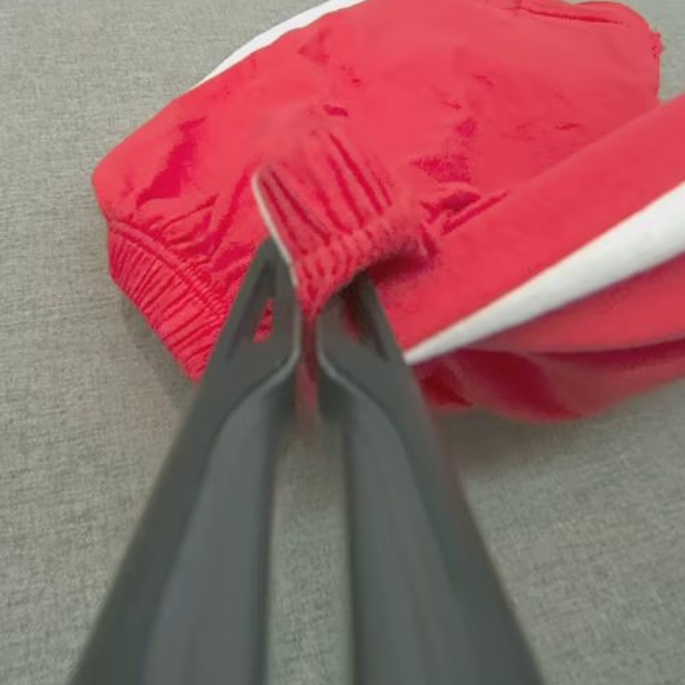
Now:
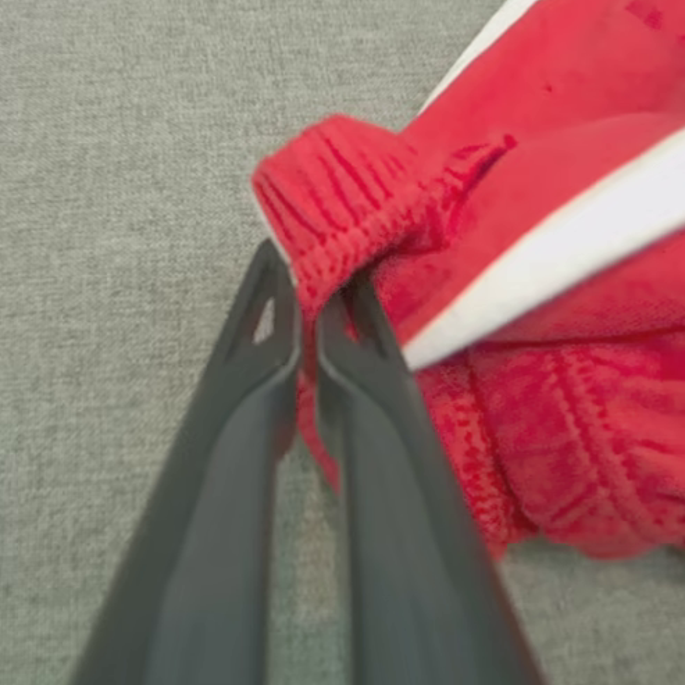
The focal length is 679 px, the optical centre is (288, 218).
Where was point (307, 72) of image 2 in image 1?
[100, 96]
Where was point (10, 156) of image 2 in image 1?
out of view
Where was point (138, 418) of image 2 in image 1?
out of view
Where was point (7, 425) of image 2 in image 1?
out of view
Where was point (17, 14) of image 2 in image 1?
out of view
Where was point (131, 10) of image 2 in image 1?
out of view
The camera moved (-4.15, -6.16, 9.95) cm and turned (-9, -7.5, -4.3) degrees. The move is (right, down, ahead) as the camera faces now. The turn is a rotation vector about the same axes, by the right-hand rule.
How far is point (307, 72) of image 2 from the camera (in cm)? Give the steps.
Same point in image 1: (100, 96)
Lens distortion: small
Without the rotation = (100, 96) rotated by (9, 7.5, 4.3) degrees = (201, -24)
Parallax in x = 201 - 307 = -106 px
Pixels from centre = 201 - 288 = -87 px
Depth = (focal length * move right - pixels from centre * move ahead) / parallax = (679 * (-4.15) - (-87) * 9.95) / (-106) = (-2817.85 - (-865.65)) / (-106) = -1952.2 / (-106) = 18.4 cm
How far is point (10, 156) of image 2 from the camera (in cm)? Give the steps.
Same point in image 1: out of view, so can't triangulate
Estimated depth ~ 16.4 cm
